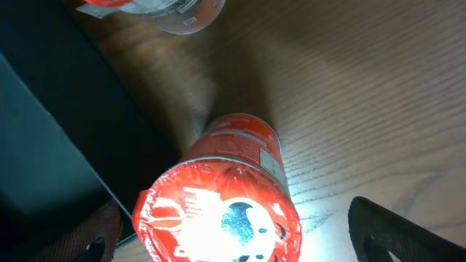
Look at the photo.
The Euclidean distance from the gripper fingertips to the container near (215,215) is 8 mm.
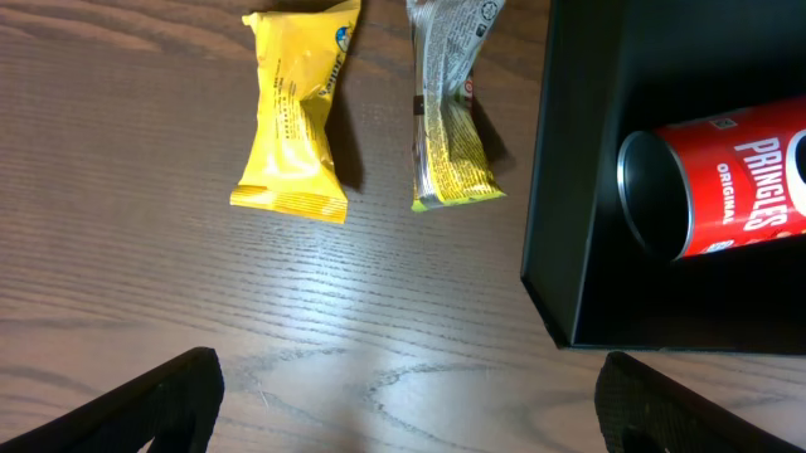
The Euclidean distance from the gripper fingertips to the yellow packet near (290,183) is 149 mm.
